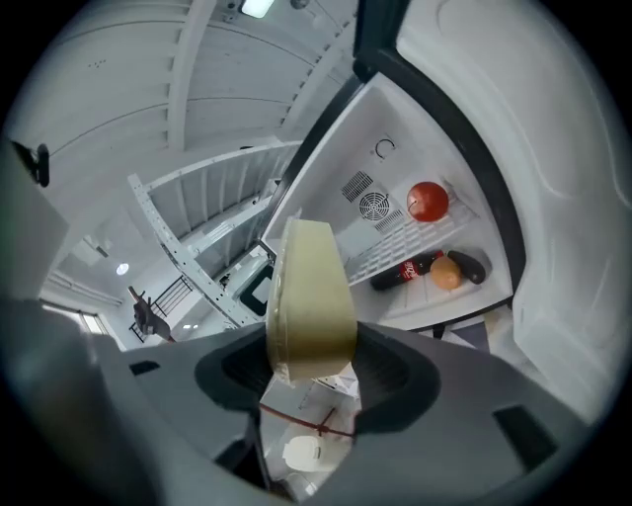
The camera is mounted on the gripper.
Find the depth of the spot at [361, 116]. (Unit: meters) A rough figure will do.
0.17
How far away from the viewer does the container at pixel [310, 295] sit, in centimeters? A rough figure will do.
8
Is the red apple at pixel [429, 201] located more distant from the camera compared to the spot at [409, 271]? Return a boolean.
false
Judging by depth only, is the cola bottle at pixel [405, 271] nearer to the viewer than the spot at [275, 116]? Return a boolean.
true
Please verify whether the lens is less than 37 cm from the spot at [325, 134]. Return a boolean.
true
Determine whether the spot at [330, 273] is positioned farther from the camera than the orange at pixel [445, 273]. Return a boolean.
false
